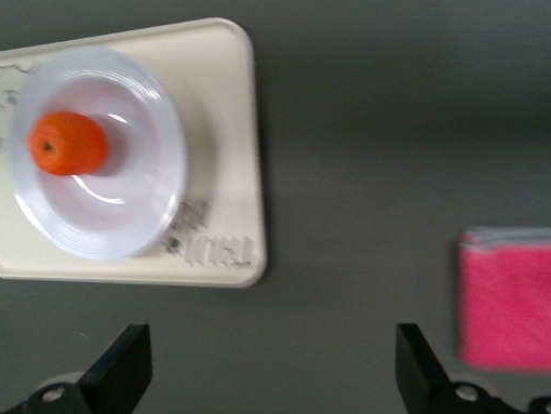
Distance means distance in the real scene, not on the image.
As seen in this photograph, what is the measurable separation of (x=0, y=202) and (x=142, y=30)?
286mm

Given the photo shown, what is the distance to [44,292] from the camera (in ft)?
1.747

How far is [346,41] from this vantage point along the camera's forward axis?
0.378m

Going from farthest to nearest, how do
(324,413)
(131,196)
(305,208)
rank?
(131,196) > (324,413) > (305,208)

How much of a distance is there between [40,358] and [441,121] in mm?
555

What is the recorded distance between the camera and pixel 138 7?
0.436 meters

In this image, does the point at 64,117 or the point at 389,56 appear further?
the point at 64,117

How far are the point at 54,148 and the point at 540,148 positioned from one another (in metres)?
0.450

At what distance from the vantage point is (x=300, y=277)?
1.401 feet

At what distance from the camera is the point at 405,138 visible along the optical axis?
0.376 metres

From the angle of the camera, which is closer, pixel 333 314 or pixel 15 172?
pixel 333 314

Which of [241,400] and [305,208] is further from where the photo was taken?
[241,400]

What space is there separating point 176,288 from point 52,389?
368mm

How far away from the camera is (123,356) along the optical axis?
0.133 m

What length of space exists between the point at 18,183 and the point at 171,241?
0.215 meters

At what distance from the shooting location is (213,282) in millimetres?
453

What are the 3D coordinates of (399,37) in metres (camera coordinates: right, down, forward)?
(0.111, -0.152, 0.364)

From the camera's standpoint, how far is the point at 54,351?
542 millimetres

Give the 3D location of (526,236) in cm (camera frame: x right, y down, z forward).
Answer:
(21.7, 2.5, 35.2)

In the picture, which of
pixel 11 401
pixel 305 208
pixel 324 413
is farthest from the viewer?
pixel 11 401

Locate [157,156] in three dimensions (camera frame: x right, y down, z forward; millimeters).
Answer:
(-127, -55, 455)

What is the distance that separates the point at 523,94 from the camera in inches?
13.43

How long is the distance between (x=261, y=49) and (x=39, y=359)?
0.476 meters
